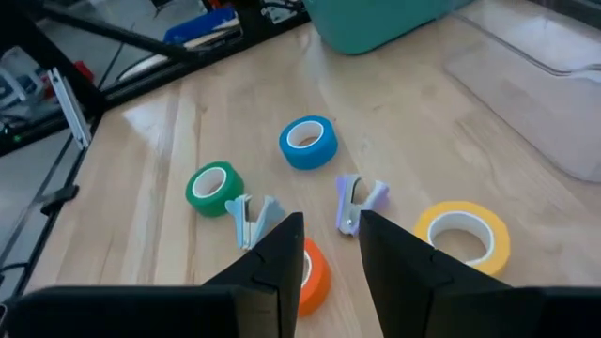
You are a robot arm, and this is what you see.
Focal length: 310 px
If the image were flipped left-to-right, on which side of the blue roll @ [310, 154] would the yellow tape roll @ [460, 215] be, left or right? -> Left
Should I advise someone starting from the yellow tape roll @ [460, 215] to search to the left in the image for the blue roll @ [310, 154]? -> Yes
